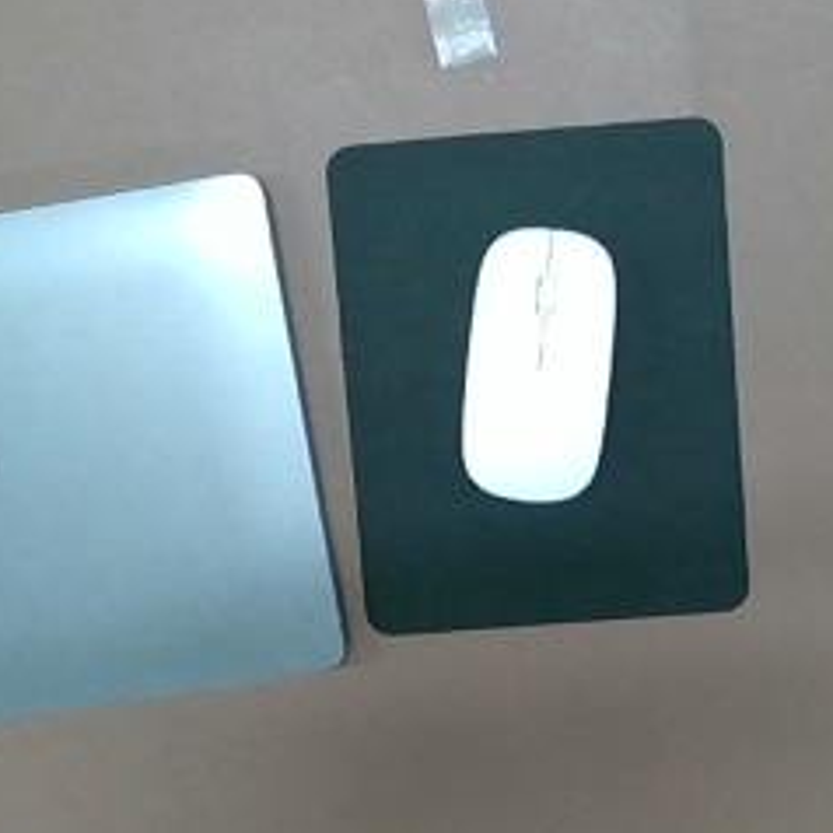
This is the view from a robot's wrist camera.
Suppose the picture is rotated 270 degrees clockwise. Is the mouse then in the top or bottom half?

top

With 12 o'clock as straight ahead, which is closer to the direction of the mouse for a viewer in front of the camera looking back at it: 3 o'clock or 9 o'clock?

9 o'clock

